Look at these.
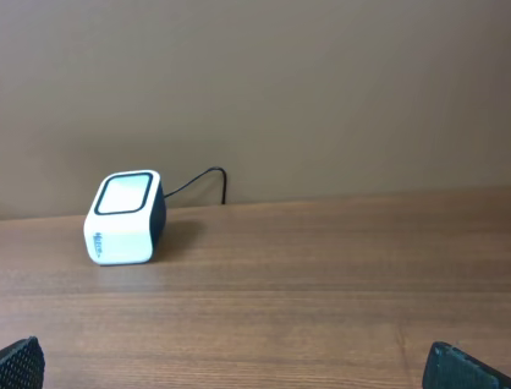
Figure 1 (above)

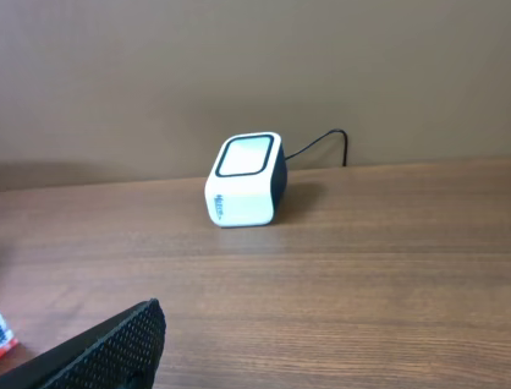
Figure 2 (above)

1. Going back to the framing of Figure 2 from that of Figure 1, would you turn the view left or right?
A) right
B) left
B
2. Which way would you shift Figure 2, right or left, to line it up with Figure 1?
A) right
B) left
B
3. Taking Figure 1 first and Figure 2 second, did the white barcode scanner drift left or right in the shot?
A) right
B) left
A
